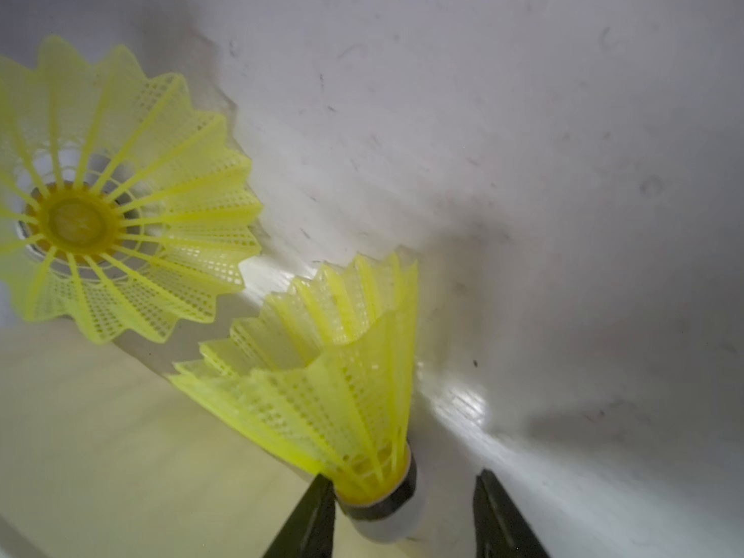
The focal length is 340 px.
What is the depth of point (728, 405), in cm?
8.6
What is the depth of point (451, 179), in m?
0.088
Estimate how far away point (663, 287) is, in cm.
8.2
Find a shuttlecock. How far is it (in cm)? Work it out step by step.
Pixel: (95, 183)
Opposite edges: (10, 291), (186, 86)
Size in the image = sqrt((186 - 10)^2 + (291 - 86)^2) = 270 px
Actual size: about 8.6 cm
Depth = focal length * actual size / size in the image = 340 * 8.6 / 270 = 10.8 cm
